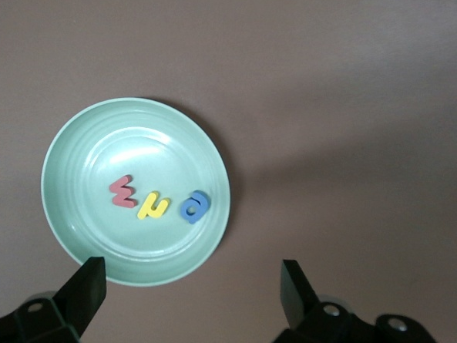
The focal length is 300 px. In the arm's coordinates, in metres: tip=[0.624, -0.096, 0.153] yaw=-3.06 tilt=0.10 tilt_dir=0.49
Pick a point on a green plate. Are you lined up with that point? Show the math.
Green plate: pixel (68, 146)
Going straight down, the gripper lands at: (215, 203)
Offset right in the image ≈ -0.154 m
Offset up in the image ≈ 0.063 m
Image right, in the arm's axes = (cos(yaw), sin(yaw)) = (cos(-3.06), sin(-3.06)) = (-0.997, -0.082)
Image up, in the arm's axes = (-sin(yaw), cos(yaw)) = (0.082, -0.997)
Move = offset right × image right + offset up × image up = -0.154 × (-0.997, -0.082) + 0.063 × (0.082, -0.997) = (0.159, -0.050) m
New position = tip + move = (0.624, -0.096) + (0.159, -0.050) = (0.783, -0.146) m
Distance to move = √(0.159² + (-0.050)²) = 0.167 m
Lined up (within 0.02 m)? 0.167 ≥ 0.02, so no
